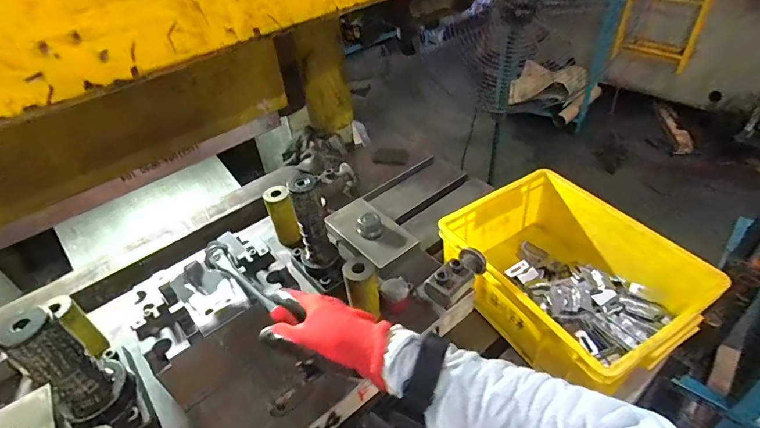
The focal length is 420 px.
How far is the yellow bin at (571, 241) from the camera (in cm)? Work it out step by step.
Endpoints: (450, 213), (677, 347)
Actual span ~ 42.8 cm
Span in pixels = sqrt((677 - 450)**2 + (347 - 213)**2) = 264 px
Distance = focal length * actual span / span in pixels = 420 * 42.8 / 264 = 68.1 cm
